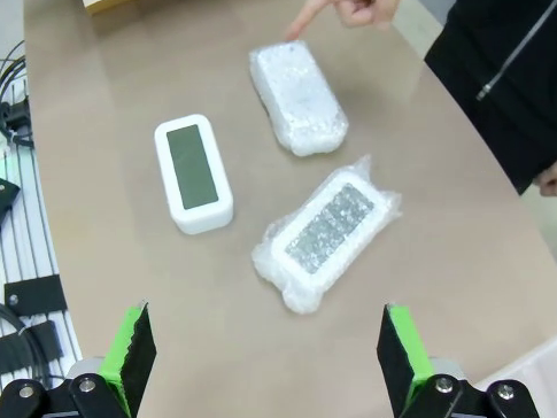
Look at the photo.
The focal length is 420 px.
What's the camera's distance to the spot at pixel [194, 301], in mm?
~449mm
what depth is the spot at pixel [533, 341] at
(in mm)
~441mm
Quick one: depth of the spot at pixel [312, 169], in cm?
~52.1cm
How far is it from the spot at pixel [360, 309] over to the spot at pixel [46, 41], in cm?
~65.4cm
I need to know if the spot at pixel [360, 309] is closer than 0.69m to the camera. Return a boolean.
True
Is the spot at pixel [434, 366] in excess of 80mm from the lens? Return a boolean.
True
